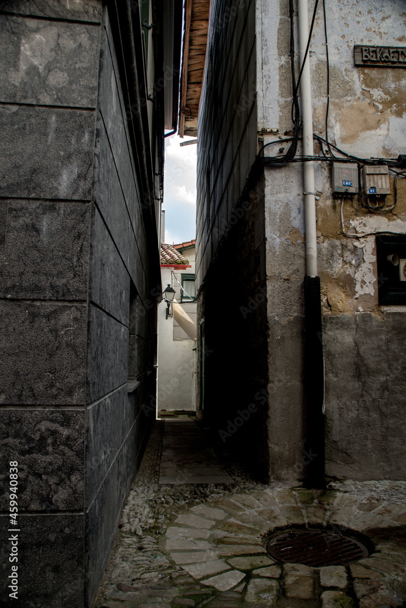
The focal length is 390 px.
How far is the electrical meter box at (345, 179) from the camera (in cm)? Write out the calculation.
Edge pixels: (345, 162), (345, 192)
True size ≈ 30.3 cm
Size in the image = 192 - 162 = 30 px
Distance = focal length × true size / size in the image = 390 × 30.3 / 30 = 393.9 cm
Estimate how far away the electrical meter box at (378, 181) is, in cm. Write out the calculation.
Edge pixels: (376, 165), (376, 194)
True size ≈ 29.9 cm
Size in the image = 194 - 165 = 29 px
Distance = focal length × true size / size in the image = 390 × 29.9 / 29 = 402.1 cm
